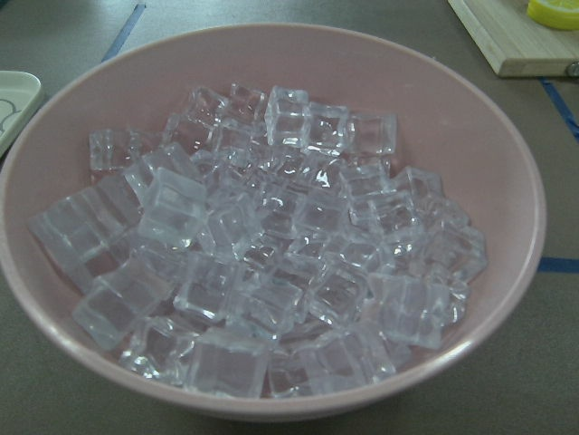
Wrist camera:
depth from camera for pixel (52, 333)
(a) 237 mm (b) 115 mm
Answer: (b)
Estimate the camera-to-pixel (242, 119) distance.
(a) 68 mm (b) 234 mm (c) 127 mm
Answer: (b)
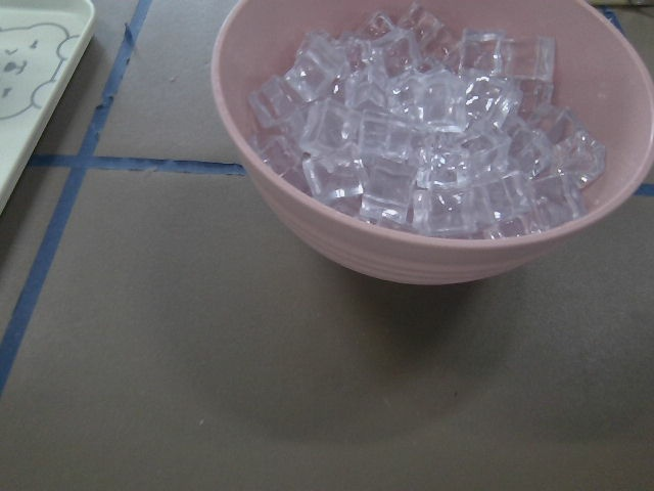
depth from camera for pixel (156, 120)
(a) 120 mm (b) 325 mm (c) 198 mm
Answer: (b)
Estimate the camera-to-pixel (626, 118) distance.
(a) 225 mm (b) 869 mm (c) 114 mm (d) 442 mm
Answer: (a)
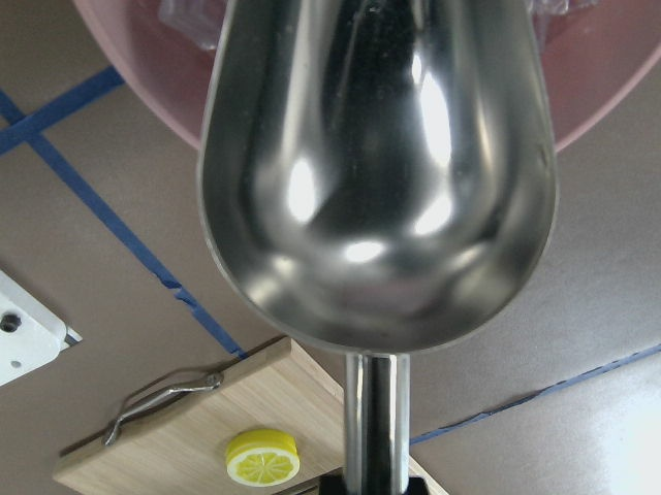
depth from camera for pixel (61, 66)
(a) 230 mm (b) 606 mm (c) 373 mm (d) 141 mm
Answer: (a)
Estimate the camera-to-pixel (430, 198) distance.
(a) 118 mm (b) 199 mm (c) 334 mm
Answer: (a)
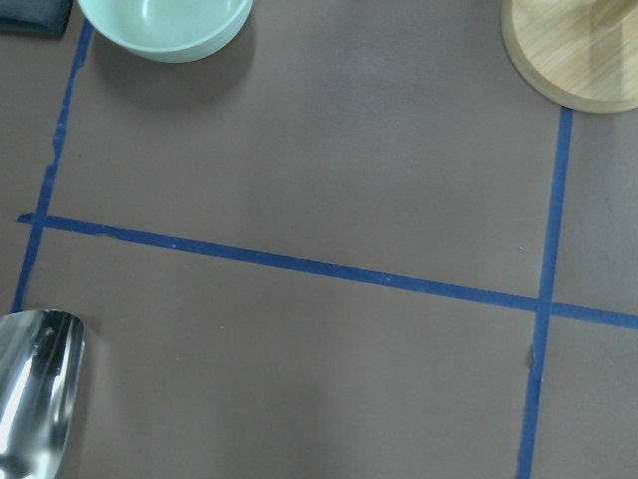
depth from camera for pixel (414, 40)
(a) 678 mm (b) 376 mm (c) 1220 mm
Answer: (b)
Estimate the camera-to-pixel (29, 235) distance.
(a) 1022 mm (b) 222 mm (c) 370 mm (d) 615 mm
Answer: (c)
